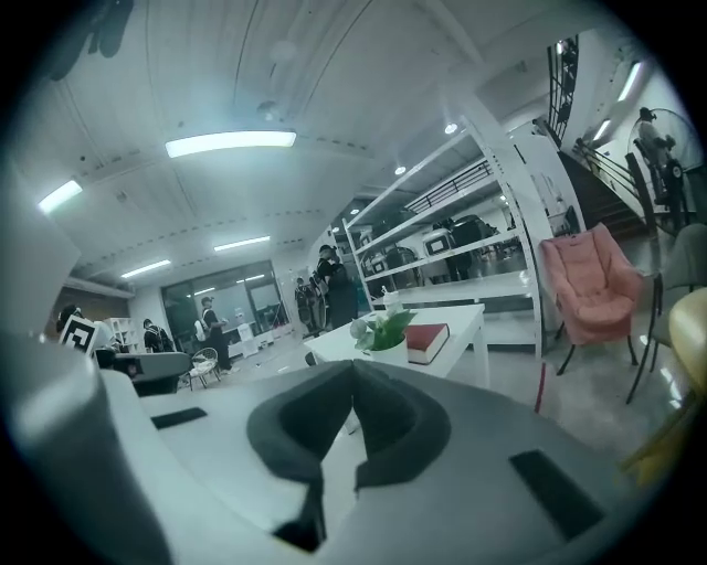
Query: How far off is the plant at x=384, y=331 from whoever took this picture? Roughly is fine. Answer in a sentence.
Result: It's 0.4 m away.
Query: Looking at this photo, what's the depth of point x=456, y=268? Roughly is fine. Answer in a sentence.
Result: It's about 2.5 m away.
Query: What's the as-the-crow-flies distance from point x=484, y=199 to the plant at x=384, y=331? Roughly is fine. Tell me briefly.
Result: Around 1.8 m.
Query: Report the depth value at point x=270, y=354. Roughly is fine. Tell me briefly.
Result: 3.4 m from the camera.
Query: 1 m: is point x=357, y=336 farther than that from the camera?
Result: no
